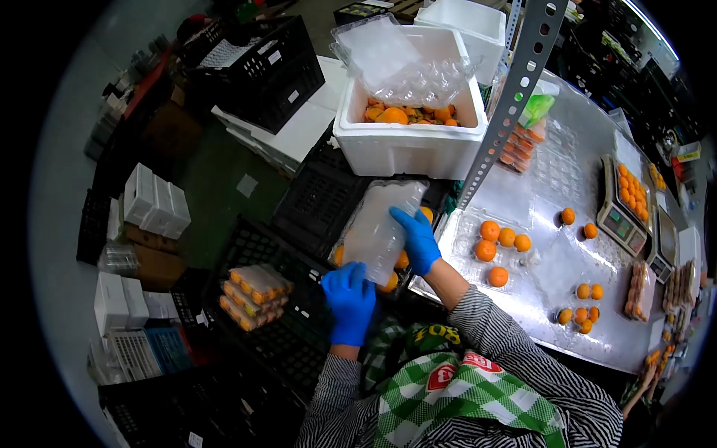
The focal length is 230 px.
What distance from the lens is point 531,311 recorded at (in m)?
0.516

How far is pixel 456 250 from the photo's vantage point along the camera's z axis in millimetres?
570

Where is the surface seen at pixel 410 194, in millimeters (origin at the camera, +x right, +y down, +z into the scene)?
(68, -60, 423)

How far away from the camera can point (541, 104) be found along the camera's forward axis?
1.250ft

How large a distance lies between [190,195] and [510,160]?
8.521 ft

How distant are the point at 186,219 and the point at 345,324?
220.1 centimetres

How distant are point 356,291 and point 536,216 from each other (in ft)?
1.896

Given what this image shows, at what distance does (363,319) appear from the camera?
1.216 ft

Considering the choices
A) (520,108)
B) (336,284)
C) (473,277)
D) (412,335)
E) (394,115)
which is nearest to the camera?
(520,108)

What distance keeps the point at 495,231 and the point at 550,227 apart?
0.793ft

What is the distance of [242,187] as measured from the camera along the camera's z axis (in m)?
1.672

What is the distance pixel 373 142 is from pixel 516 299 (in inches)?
21.66

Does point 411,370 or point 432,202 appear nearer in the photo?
point 411,370

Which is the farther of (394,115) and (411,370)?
(394,115)

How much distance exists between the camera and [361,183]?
577mm

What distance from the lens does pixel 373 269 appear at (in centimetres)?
38.7

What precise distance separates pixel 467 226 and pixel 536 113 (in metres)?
0.353

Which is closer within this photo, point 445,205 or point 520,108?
point 520,108

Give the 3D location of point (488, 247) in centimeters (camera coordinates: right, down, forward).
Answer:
(28.7, 5.3, 52.2)

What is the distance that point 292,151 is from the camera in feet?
3.196

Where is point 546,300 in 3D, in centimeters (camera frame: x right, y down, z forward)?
(50.6, 21.8, 50.4)

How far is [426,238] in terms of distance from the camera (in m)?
0.358

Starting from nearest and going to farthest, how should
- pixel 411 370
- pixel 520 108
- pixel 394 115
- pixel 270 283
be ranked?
pixel 520 108 < pixel 411 370 < pixel 394 115 < pixel 270 283
